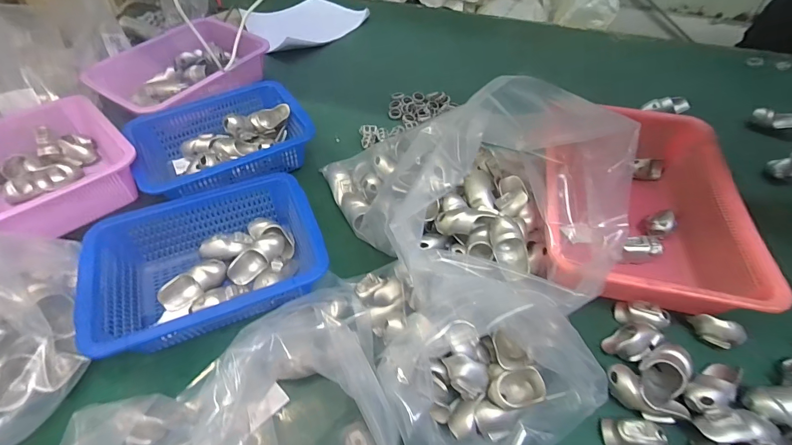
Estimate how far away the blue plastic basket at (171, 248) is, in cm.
49.9
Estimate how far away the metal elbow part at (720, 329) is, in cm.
47.6
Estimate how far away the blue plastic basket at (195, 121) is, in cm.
63.5
